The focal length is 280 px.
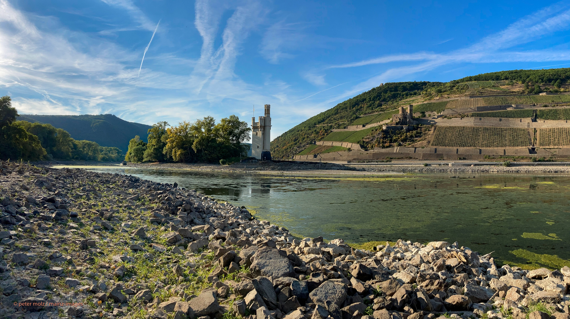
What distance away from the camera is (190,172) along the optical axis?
167ft

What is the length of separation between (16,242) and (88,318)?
2.77 metres

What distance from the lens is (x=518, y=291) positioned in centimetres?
474

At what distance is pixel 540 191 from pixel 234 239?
2615cm

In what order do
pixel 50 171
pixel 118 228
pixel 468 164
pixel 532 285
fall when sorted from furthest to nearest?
pixel 468 164 → pixel 50 171 → pixel 118 228 → pixel 532 285

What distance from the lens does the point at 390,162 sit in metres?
71.6

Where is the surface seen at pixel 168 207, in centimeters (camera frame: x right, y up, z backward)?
(-429, -178, -1024)

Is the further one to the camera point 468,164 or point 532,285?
point 468,164

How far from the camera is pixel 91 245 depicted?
19.0 ft

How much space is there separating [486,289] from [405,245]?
273 cm

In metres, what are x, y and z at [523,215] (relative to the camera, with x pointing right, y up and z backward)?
(11.23, -2.62, -13.09)

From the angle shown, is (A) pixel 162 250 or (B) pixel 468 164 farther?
(B) pixel 468 164

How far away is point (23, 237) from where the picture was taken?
542 centimetres

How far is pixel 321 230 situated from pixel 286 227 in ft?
4.47

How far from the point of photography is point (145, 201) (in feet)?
38.7

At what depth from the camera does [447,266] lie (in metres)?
6.02

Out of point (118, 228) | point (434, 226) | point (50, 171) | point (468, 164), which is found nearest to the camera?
point (118, 228)

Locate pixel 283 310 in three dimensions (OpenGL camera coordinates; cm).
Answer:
(-2, -219, -402)

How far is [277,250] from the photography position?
5367 mm

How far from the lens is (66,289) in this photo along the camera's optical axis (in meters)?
4.12

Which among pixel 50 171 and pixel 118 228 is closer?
pixel 118 228

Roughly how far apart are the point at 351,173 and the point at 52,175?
3987 cm

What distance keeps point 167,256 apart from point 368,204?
12619 mm
